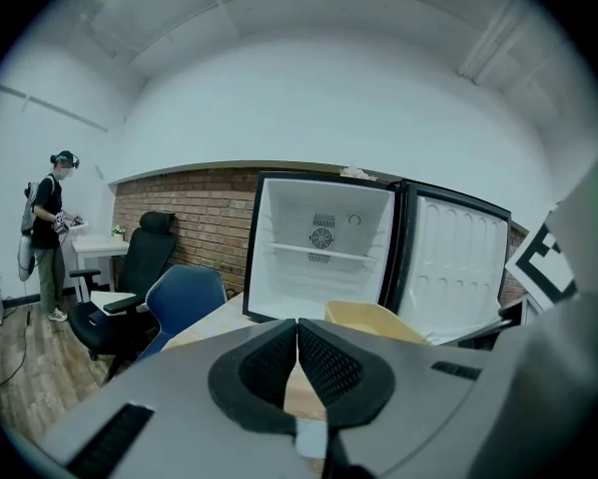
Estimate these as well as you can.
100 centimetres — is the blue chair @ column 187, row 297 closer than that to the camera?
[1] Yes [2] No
[1] Yes
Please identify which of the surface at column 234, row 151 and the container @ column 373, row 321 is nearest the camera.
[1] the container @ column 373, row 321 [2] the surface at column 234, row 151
[1] the container @ column 373, row 321
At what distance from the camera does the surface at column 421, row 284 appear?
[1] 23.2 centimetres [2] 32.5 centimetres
[2] 32.5 centimetres
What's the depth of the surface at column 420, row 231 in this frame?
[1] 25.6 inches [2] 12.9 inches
[2] 12.9 inches
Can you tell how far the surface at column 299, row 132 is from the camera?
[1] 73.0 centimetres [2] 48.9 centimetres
[1] 73.0 centimetres
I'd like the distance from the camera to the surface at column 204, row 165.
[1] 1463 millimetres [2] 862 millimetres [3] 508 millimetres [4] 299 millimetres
[2] 862 millimetres
